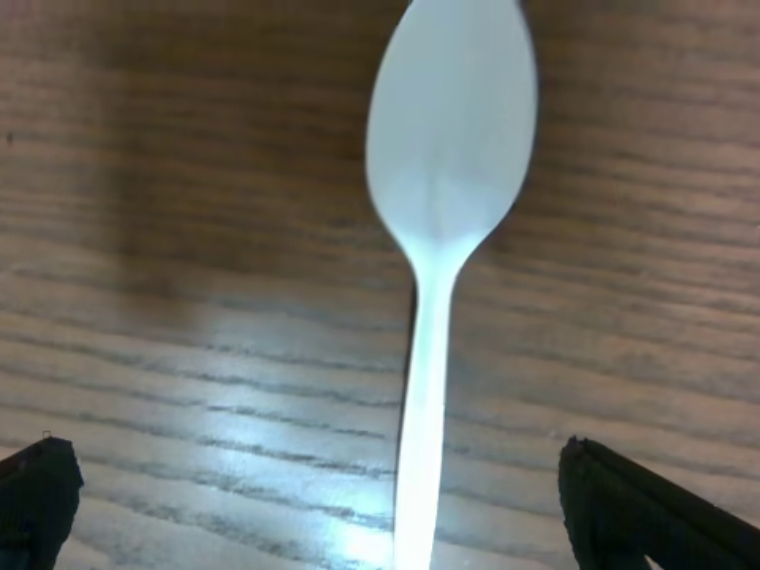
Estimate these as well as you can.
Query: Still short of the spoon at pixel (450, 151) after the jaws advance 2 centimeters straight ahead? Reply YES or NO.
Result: YES
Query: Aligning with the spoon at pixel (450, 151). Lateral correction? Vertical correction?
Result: Right: 3.3 centimeters and up: 4.7 centimeters
